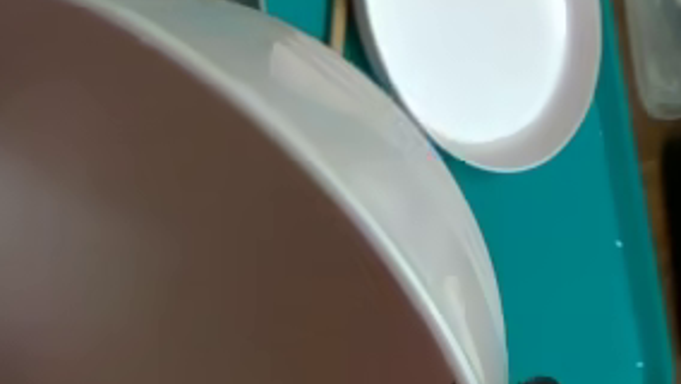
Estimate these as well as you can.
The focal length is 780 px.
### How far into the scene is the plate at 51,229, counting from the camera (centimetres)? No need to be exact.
about 15 cm

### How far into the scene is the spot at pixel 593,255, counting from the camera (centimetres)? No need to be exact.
about 48 cm

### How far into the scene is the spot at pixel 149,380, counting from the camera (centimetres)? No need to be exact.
about 16 cm

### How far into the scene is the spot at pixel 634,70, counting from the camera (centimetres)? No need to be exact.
about 52 cm

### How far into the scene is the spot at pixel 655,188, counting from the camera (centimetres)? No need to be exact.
about 53 cm

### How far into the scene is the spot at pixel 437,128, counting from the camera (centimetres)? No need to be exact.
about 39 cm

